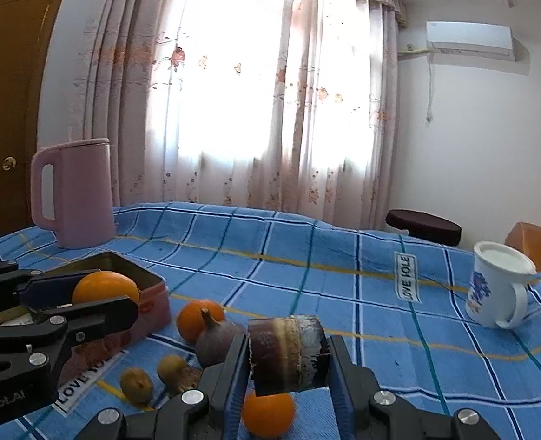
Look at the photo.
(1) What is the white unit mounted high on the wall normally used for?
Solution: It is an air conditioner, normally used to cool the room.
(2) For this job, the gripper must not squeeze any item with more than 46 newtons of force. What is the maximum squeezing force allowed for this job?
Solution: The maximum squeezing force allowed is 46 newtons.
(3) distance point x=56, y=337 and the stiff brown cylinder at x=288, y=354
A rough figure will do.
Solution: 9 centimeters.
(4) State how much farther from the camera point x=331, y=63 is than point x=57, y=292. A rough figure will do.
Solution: 158 centimeters.
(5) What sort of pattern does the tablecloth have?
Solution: It has a plaid pattern of crossing lines on a blue background.
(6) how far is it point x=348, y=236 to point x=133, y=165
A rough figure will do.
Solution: 99 centimeters.
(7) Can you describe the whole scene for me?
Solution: A black gripper is holding a dark, shiny object above a table covered with a blue cloth. Several round fruits, a pink pitcher, a reddish-brown container and a patterned mug are on the table. Behind it are a bright curtained window, a pale wall with an air conditioner, and a brown door.
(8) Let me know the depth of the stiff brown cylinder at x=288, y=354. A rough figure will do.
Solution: 10 centimeters.
